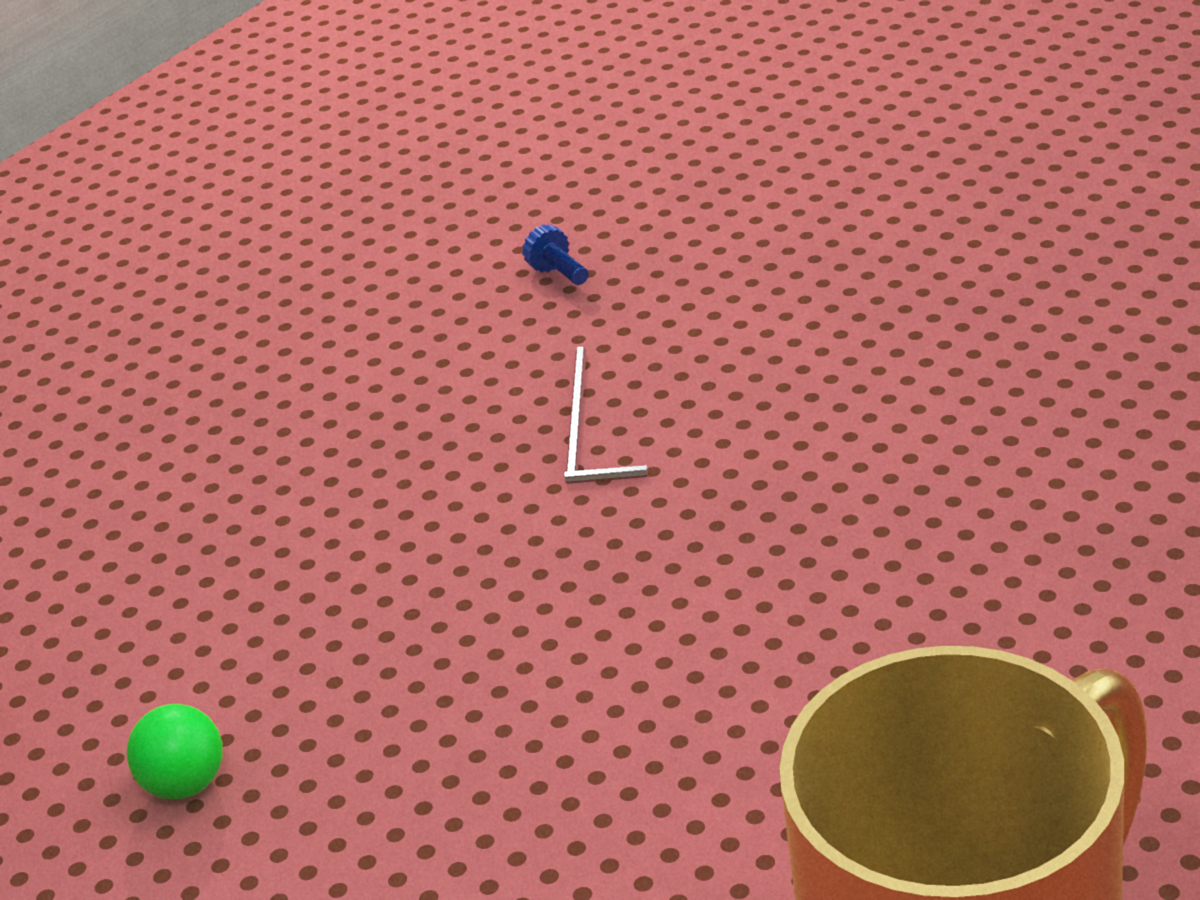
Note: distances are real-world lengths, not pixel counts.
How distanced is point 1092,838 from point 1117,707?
7.4cm

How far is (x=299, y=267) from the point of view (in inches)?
36.52

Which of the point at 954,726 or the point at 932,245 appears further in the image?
the point at 932,245

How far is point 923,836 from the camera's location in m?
0.574

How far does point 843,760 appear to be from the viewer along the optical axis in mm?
544

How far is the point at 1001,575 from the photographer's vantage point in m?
0.719

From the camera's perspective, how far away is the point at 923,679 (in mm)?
539

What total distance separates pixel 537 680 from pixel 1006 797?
196mm

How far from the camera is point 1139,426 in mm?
769

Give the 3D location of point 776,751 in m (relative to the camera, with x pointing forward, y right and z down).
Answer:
(0.671, 0.054, 0.092)

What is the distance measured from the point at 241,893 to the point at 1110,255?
420mm

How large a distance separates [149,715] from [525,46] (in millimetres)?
479

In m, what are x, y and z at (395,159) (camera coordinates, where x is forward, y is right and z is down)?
(0.988, -0.092, -0.131)

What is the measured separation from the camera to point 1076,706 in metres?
0.518

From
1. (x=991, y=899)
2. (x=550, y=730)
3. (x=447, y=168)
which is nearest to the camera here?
(x=991, y=899)

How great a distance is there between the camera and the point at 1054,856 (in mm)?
561

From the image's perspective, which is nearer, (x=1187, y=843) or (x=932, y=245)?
(x=1187, y=843)
